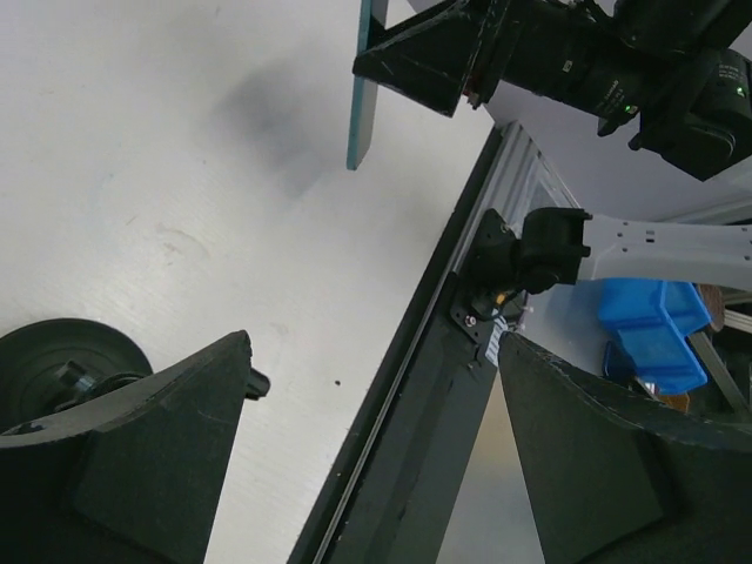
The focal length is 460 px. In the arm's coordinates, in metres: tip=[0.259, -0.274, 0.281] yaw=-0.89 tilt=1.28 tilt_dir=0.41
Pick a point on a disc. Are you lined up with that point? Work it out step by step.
Disc: pixel (35, 351)
Spot straight below the gripper: (143, 388)
Error right in the image ≈ -0.070 m
Error up in the image ≈ 0.018 m
Image right, in the arm's axes = (cos(yaw), sin(yaw)) = (cos(-0.89), sin(-0.89)) = (0.629, -0.777)
Image up, in the arm's axes = (-sin(yaw), cos(yaw)) = (0.777, 0.629)
Move = error right × image right + error up × image up = -0.070 × (0.629, -0.777) + 0.018 × (0.777, 0.629) = (-0.030, 0.066) m
Target = tip + move = (0.259, -0.274) + (-0.030, 0.066) = (0.229, -0.208) m
Length of the move = √((-0.030)² + 0.066²) = 0.072 m
Lined up (within 0.02 m)? 0.072 ≥ 0.02, so no
